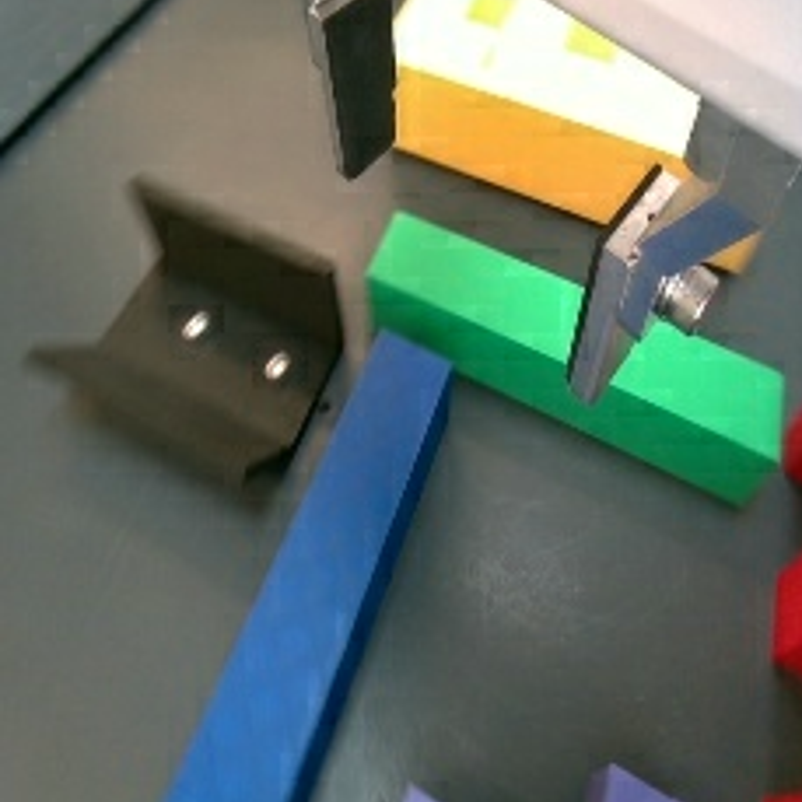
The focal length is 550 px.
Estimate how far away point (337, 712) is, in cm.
21.5
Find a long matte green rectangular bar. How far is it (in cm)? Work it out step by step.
Pixel: (709, 415)
Opposite edges: (375, 255), (779, 449)
Size in pixels = √((779 - 375)² + (449 - 255)²) = 448 px
Actual size ≈ 19.8 cm
Distance = focal length · actual size / size in pixels = 550 · 19.8 / 448 = 24.3 cm
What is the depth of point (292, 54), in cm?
41.1
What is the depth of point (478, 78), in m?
0.315
